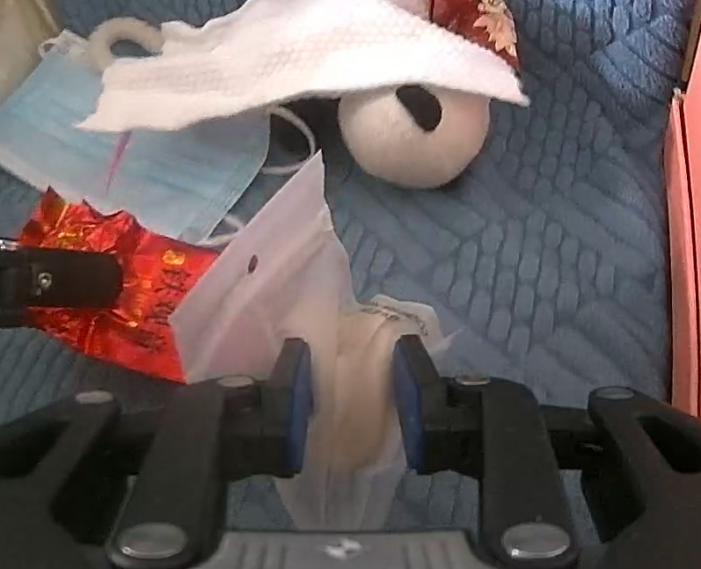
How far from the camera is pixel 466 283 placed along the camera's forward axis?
0.242m

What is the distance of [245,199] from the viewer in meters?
0.282

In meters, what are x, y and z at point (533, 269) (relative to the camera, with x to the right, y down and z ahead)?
(0.070, -0.005, 0.241)

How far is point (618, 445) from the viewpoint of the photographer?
0.077m

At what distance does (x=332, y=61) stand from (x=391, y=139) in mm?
39

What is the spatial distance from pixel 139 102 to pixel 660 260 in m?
0.230

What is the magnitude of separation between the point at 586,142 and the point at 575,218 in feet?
0.138

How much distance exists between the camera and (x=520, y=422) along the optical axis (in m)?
0.086

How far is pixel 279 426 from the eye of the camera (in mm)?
93

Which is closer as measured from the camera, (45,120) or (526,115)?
(526,115)

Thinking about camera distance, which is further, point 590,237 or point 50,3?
point 50,3

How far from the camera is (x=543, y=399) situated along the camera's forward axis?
0.214 m

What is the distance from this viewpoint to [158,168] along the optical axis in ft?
0.988

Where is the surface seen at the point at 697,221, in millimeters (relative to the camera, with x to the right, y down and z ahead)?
(124, -19, 209)

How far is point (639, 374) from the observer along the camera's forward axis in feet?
0.699

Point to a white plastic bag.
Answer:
(336, 355)

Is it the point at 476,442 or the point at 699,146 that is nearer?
the point at 476,442

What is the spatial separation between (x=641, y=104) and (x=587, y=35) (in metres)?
0.040
